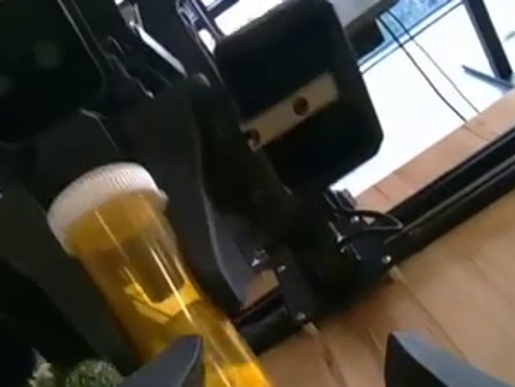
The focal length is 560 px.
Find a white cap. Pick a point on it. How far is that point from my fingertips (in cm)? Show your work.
Where the fingertips would meet: at (305, 355), depth: about 10.9 cm
White cap: at (123, 178), depth: about 12.0 cm
Ahead = object depth - fingertip depth = 12.0 - 10.9 = 1.1 cm
Right of the fingertips: about -3.8 cm
Down from the fingertips: about -3.6 cm
Distance = sqrt(ahead^2 + right^2 + down^2) = sqrt(1.1^2 + (-3.8)^2 + (-3.6)^2) = 5.3 cm
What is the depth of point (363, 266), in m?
0.590
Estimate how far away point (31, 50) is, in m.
0.171
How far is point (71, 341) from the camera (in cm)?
17.4
